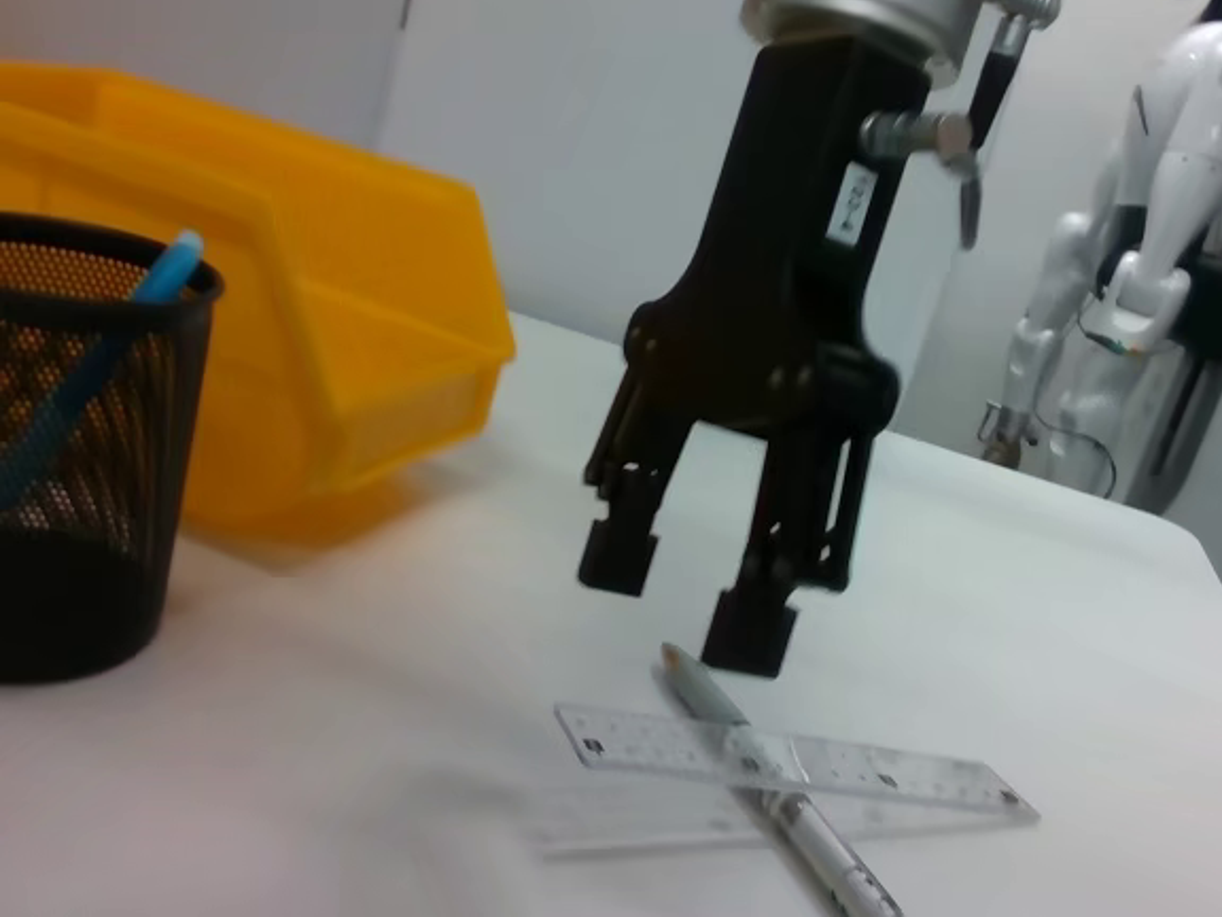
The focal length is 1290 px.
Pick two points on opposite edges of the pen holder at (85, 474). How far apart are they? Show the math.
Actual size ≈ 12.3 cm
Opposite edges: (111, 230), (111, 667)
Apparent size = 667 - 230 = 437 px
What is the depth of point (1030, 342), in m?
2.290
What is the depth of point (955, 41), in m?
0.306
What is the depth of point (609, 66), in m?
0.870
